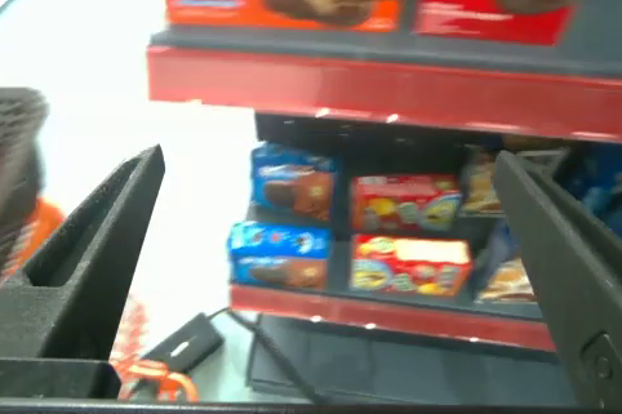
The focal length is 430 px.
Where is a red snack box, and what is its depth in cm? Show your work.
Position in the image: (399, 265)
Edge pixels: (352, 262), (470, 269)
Span in pixels = √((470 - 352)² + (269 - 262)²) = 118 px
True span ≈ 14.7 cm
Depth = focal length · true span / span in pixels = 430 · 14.7 / 118 = 53.6 cm
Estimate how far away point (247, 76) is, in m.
0.290
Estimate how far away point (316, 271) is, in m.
0.558
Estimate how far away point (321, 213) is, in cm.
65.5
